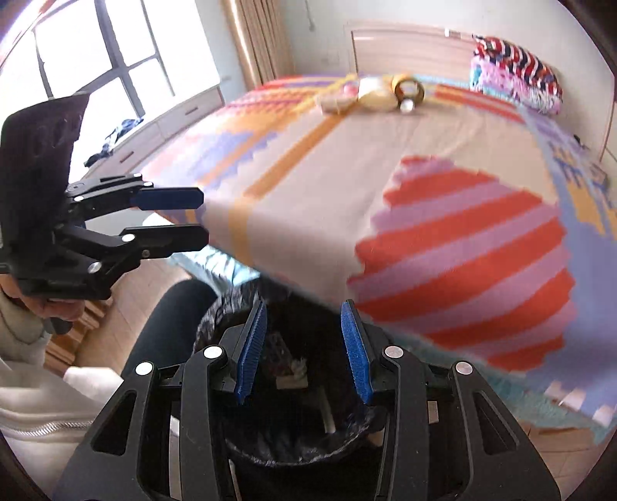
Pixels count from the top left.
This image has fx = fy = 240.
(1) what is distance of the dark blister pack at 278,345 to the camera
Solution: ~15.0 inches
(2) Is it pixel 174,290 or the bin at 216,320 that's farther from the camera?
Solution: Pixel 174,290
(3) Give the depth of pixel 368,383 relative to the camera.
Solution: ~2.7 inches
(4) Estimate depth: pixel 198,64.
Solution: ~50.8 inches
(5) In this image, which is closer: pixel 270,201 or pixel 383,236?
Solution: Pixel 383,236
(6) Distance between the dark blister pack at 278,345 and the bin at 216,320 please
Solution: ~6.0 inches
